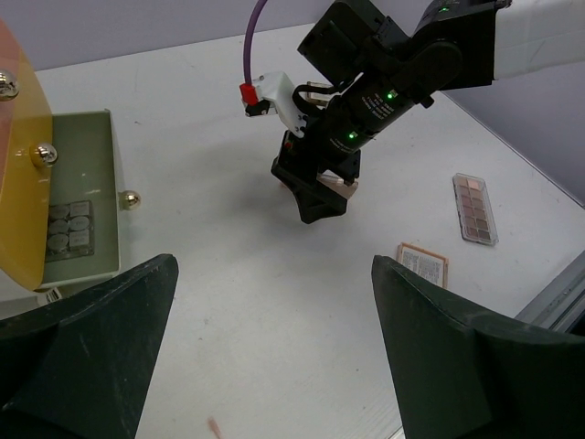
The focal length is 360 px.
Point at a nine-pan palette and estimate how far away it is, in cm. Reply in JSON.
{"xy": [476, 219], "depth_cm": 55.3}
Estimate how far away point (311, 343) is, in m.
0.403
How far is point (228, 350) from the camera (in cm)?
38.2
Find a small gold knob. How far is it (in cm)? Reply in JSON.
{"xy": [131, 200], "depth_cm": 39.1}
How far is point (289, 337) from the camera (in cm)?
40.3
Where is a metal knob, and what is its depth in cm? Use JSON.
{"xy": [43, 155], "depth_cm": 30.6}
